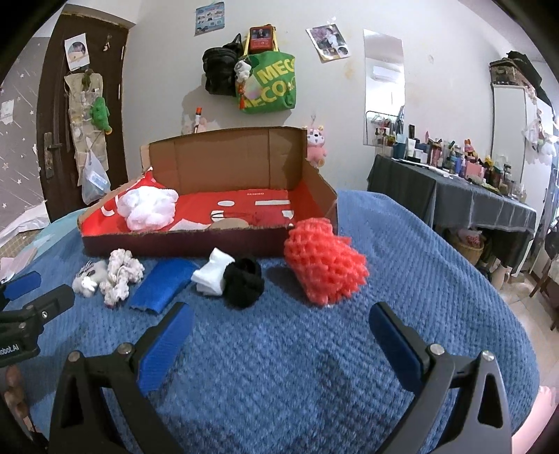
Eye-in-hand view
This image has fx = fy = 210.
Do you know how wide the black pompom at (243, 275) is? Round it. Answer in a sentence. -> That'd be about 3 centimeters.
Which of the black pompom at (243, 275) and the cardboard box at (243, 158) is the camera farther from? Answer in a sentence. -> I think the cardboard box.
The green bag at (268, 90) — depth? Round it. Answer in a sentence. -> It's roughly 94 centimeters from the lens.
